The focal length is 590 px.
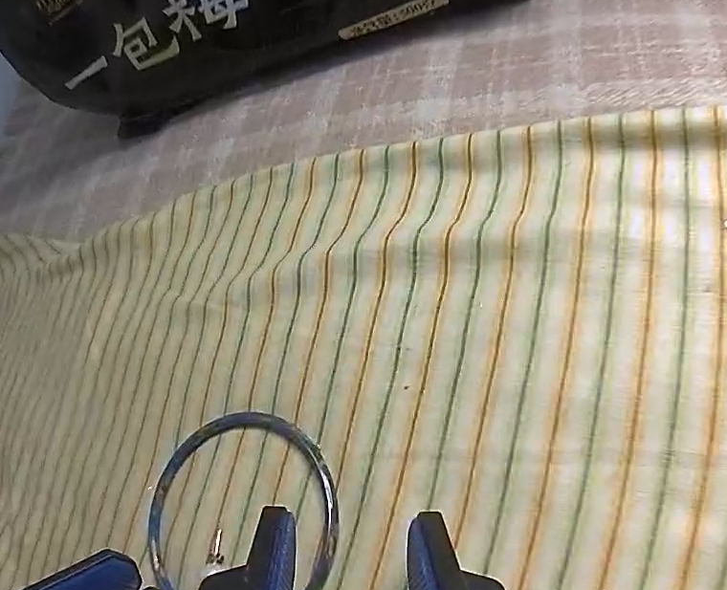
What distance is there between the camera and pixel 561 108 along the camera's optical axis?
17.6 cm

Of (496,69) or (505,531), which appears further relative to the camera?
(496,69)

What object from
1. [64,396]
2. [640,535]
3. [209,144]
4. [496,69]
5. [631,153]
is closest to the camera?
[640,535]

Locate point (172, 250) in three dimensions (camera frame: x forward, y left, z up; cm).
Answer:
(23.0, 7.7, 1.9)

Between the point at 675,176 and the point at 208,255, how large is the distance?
16.3 centimetres

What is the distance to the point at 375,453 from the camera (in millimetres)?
153

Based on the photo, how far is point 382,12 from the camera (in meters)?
0.22

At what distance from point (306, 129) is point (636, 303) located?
5.71 inches

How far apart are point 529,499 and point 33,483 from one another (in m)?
0.20

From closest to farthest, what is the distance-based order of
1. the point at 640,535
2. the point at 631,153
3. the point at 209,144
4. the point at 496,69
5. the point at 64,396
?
the point at 640,535 < the point at 631,153 < the point at 496,69 < the point at 64,396 < the point at 209,144

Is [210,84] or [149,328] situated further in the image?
[210,84]

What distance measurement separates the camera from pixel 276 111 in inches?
9.63

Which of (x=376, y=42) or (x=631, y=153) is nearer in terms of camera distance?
(x=631, y=153)

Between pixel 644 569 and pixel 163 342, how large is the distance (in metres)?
0.17

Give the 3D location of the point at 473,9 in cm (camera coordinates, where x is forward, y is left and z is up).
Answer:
(21.6, -4.5, 11.7)

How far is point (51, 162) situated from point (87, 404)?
0.689 ft

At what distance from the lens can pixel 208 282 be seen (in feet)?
0.69

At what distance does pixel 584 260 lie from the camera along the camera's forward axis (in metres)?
0.15

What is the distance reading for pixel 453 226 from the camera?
0.563ft

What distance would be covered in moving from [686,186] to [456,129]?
0.259ft

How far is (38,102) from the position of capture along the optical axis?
0.41 m

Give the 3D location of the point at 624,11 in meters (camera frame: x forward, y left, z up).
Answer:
(0.185, -0.095, 0.107)

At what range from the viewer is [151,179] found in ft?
0.88
